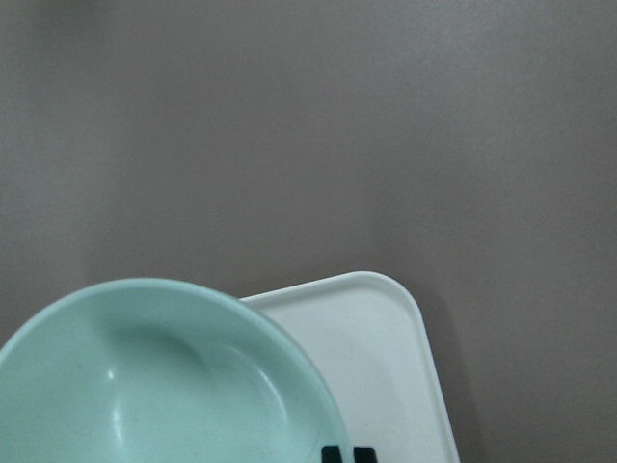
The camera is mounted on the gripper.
Q: Point (13, 270) vs point (116, 448), which is nearer the lens?
A: Point (116, 448)
Q: Using depth, how far is point (13, 270) from point (301, 231)?
A: Approximately 236 mm
Q: How much distance separates the camera from point (235, 331)?
A: Approximately 214 mm
Q: Next, the distance between point (343, 295) and point (518, 448).
A: Approximately 131 mm
